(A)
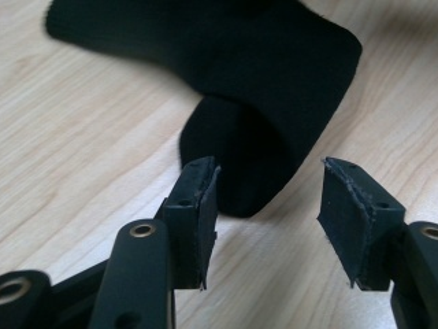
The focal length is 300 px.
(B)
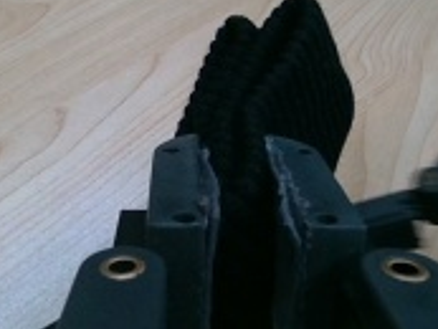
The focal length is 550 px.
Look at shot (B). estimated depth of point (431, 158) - 28.6 cm
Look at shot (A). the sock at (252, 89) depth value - 14.0 cm
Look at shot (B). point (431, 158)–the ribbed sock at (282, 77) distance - 18.1 cm
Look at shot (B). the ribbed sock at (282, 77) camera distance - 13.1 cm
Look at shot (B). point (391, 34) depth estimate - 35.5 cm
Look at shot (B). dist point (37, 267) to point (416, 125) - 21.0 cm
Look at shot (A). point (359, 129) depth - 13.7 cm
